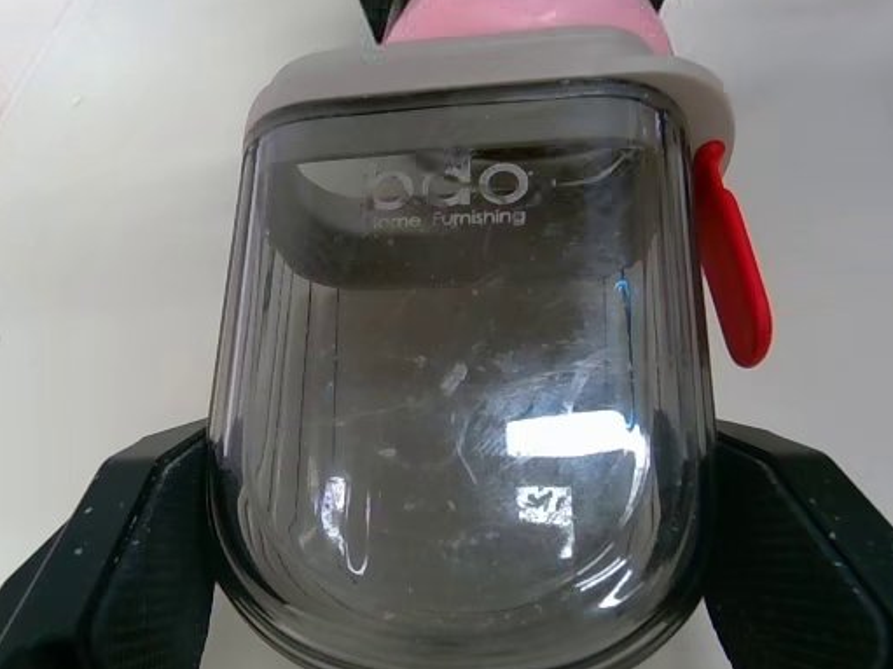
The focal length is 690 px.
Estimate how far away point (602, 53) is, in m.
0.092
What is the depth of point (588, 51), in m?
0.092
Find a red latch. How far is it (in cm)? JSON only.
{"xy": [731, 282], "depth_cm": 9.9}
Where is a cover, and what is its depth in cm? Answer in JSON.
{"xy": [467, 381], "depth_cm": 8.7}
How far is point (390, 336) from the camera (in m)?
0.090
